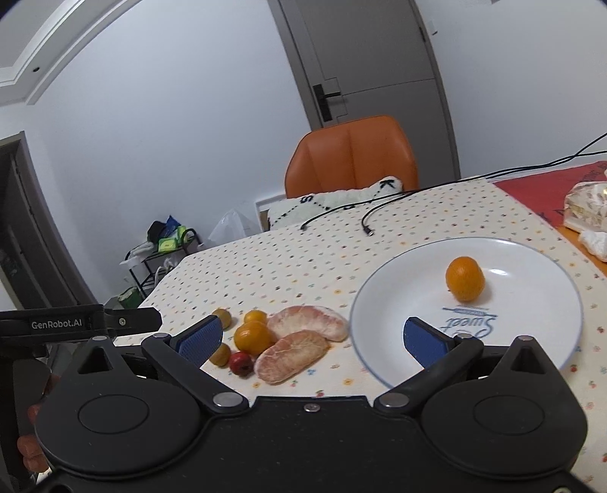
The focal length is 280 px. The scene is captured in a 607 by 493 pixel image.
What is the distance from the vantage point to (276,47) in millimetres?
1389

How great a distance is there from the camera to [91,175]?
5.810 ft

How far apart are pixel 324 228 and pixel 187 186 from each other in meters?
1.617

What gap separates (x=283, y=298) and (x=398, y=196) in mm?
346

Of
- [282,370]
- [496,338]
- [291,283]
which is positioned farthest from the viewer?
[291,283]

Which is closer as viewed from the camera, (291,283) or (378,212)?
(291,283)

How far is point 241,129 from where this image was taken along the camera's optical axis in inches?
64.33

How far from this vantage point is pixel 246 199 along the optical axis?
6.041 feet

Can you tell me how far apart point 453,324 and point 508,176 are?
45.1 cm

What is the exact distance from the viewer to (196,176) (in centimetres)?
178.0

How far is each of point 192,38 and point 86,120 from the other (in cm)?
112.1

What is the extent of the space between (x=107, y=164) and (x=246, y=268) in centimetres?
207.6

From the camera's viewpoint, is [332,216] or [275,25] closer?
[332,216]

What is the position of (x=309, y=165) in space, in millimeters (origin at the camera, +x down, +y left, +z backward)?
(-308, 8, -984)

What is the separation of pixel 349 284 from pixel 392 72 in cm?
160.8

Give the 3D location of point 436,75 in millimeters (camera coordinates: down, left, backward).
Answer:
(-1092, -771, -1389)

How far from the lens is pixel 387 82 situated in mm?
1447

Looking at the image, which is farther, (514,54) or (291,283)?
(514,54)

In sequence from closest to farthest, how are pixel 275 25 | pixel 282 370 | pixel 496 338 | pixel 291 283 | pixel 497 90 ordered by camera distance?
pixel 496 338 → pixel 282 370 → pixel 291 283 → pixel 497 90 → pixel 275 25

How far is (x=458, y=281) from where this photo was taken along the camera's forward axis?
235 millimetres

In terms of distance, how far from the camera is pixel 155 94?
1512 millimetres

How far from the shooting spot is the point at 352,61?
1.403 meters

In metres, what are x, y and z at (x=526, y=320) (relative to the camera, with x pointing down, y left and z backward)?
(0.061, -0.189, -0.193)
